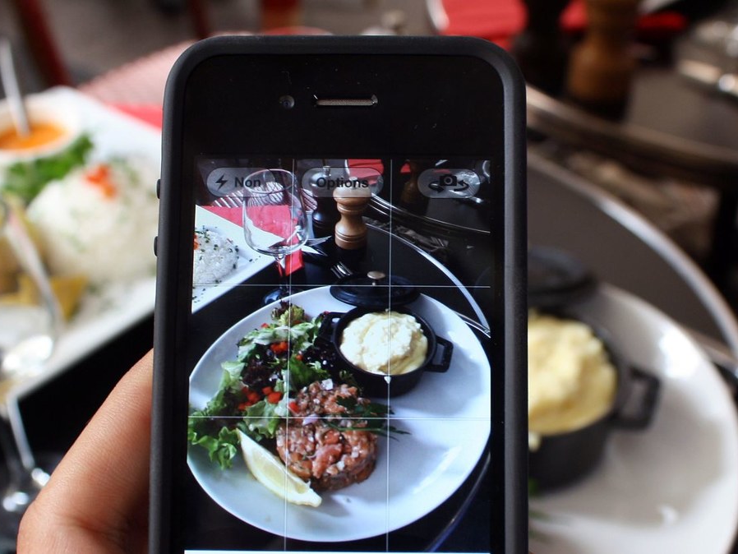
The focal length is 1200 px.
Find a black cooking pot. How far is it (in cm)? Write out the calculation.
Pixel: (630, 381)
Edges: (565, 253), (592, 468)
Size in pixels = sqrt((592 - 565)^2 + (468 - 253)^2) = 217 px
Actual size ≈ 10.2 cm
Depth = focal length * actual size / size in pixels = 1200 * 10.2 / 217 = 56.4 cm
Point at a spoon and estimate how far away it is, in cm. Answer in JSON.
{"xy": [12, 87], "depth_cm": 79.1}
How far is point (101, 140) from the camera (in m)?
0.818
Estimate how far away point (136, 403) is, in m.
0.429
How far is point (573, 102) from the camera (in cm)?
86.5
